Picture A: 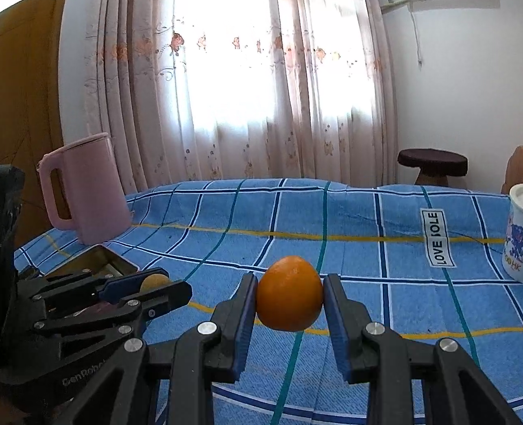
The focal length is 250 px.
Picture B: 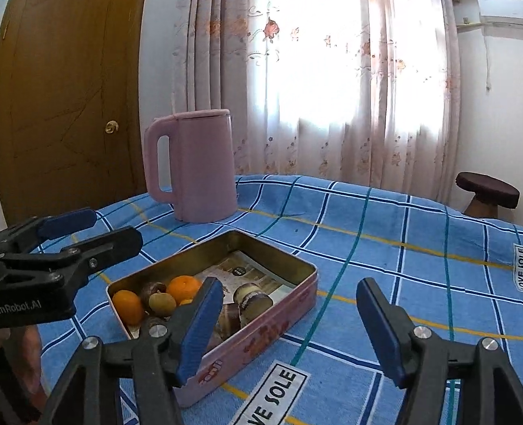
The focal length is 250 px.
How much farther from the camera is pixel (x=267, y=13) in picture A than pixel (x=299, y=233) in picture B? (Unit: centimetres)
68.0

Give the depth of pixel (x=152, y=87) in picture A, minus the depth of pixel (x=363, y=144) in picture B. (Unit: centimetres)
-39.5

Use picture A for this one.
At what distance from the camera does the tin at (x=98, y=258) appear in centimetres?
32.2

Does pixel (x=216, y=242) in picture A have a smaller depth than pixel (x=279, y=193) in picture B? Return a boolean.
true

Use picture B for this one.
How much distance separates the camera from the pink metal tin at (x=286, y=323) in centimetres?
23.0

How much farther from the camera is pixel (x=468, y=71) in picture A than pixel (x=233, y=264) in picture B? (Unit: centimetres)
99.2

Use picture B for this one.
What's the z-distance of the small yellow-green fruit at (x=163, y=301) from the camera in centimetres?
22.9

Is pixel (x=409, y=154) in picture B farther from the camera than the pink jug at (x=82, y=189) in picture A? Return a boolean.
true

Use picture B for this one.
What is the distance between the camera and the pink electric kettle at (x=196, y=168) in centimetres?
45.4

